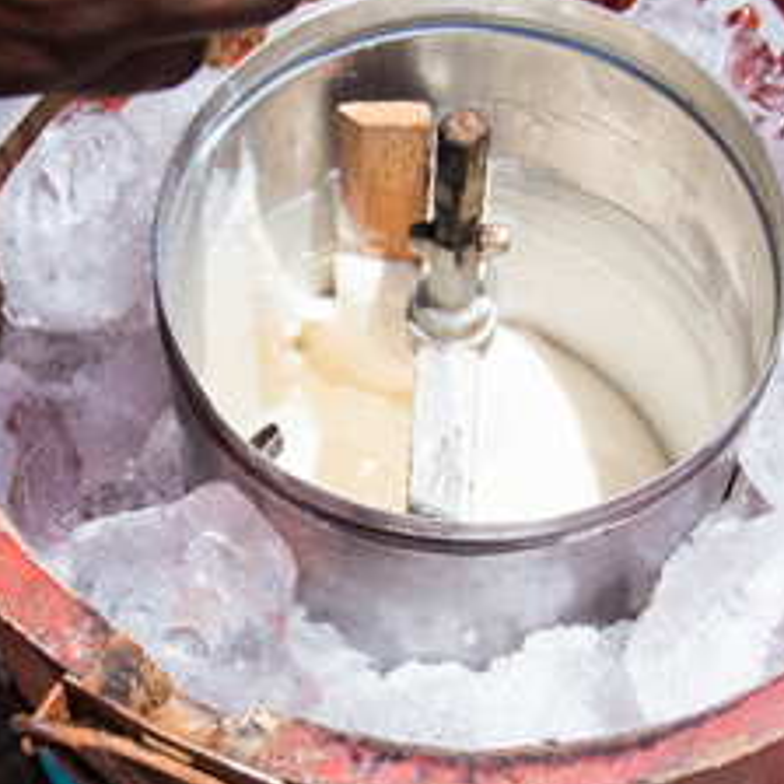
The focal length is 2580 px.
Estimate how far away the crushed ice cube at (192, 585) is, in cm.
68.2
